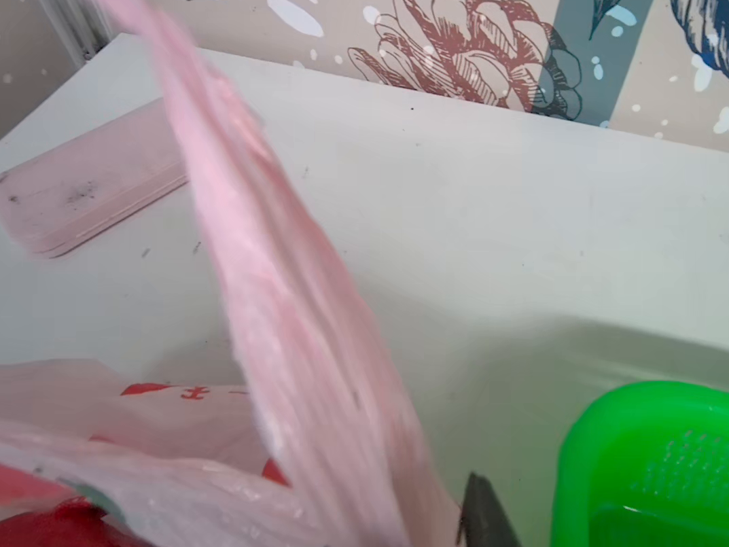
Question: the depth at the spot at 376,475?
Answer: 0.088 meters

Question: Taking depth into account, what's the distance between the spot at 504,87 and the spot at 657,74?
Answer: 0.157 meters

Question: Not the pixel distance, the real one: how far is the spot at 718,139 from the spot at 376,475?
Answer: 0.556 meters

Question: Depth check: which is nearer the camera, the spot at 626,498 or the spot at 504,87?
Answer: The spot at 626,498

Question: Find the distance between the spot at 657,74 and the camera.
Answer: 0.426 meters

